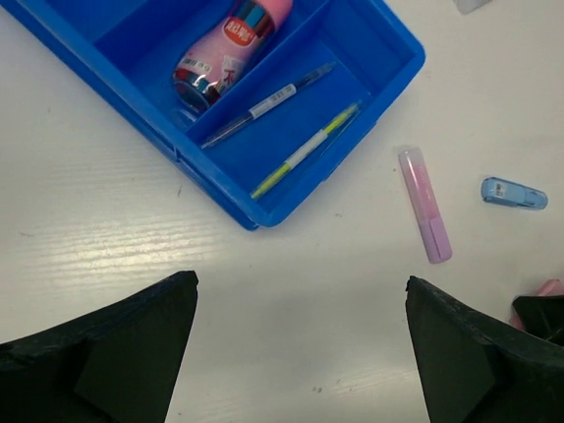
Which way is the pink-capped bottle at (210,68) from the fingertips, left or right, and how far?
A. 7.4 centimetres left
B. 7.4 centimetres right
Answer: A.
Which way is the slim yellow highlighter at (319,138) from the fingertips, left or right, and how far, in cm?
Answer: 0.9 centimetres right
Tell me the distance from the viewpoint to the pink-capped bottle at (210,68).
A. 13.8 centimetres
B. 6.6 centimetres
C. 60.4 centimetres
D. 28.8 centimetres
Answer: D.
